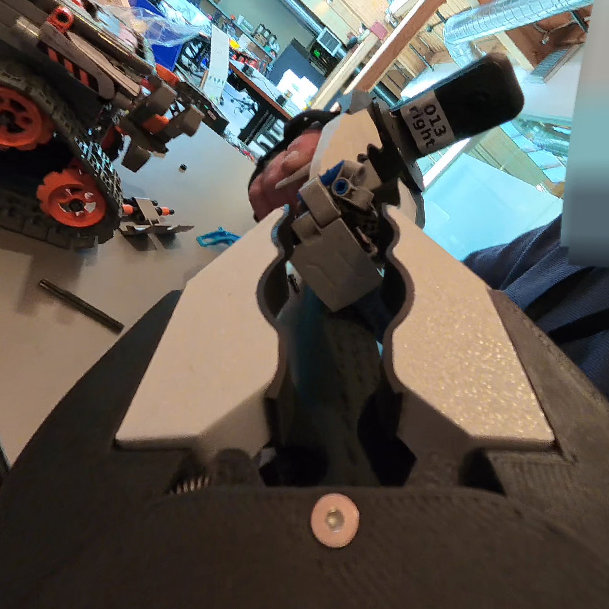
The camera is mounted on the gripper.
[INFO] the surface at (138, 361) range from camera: 3.2 in
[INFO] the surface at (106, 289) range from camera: 9.8 in
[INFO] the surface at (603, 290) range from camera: 10.4 in
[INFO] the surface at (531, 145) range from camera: 148.9 in
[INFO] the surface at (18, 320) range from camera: 7.9 in
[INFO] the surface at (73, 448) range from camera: 2.7 in
